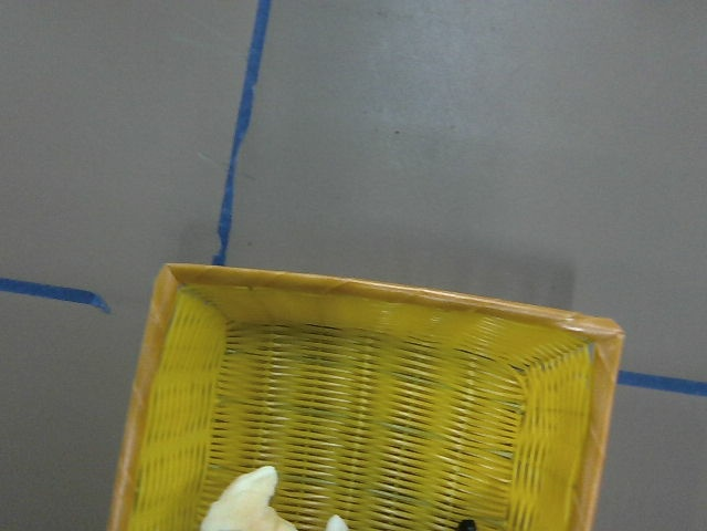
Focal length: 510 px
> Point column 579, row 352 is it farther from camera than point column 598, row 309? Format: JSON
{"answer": false}
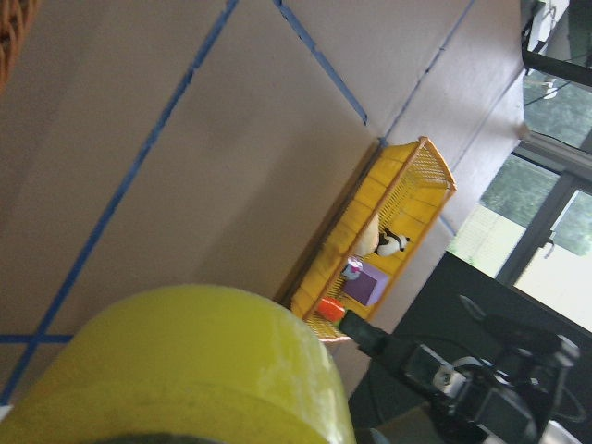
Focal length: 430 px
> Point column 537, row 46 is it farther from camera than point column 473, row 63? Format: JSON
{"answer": true}
